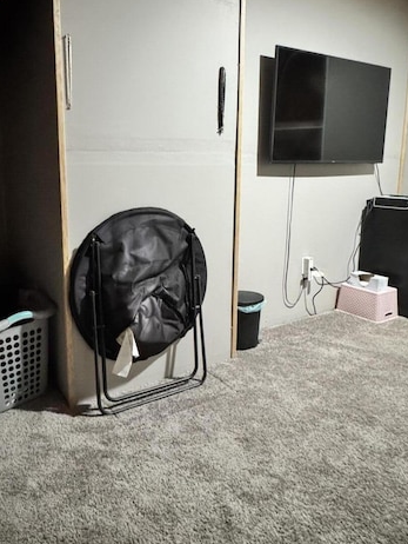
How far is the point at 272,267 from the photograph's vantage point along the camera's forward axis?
9.52 ft

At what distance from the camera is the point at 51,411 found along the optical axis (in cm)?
175

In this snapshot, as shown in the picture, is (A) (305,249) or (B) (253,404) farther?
(A) (305,249)

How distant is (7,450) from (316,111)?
2596 mm

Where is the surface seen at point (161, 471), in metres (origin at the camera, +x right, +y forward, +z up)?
(-0.17, 1.48, -0.70)

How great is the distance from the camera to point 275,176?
275cm

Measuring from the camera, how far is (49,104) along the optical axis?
4.94 ft

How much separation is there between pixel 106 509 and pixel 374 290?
8.16 ft

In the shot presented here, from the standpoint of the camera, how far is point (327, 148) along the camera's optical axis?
2.82m

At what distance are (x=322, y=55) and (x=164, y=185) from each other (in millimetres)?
1592

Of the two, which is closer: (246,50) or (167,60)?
(167,60)

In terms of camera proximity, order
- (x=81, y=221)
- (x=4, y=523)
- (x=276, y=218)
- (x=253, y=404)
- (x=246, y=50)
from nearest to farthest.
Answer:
(x=4, y=523) → (x=81, y=221) → (x=253, y=404) → (x=246, y=50) → (x=276, y=218)

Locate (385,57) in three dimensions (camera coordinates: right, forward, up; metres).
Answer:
(1.38, 3.19, 1.70)

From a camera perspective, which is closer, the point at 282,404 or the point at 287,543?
the point at 287,543

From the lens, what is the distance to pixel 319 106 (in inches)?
106

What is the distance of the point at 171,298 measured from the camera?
6.01ft

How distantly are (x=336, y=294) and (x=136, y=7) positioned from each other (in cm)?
257

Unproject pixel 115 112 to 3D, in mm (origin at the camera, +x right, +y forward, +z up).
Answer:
(-388, 1601, 697)

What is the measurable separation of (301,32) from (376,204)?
4.73 feet

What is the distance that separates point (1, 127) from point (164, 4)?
4.29ft

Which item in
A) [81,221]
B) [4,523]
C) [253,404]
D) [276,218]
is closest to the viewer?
[4,523]

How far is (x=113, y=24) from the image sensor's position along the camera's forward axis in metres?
1.51

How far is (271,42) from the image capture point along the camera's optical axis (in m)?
2.48
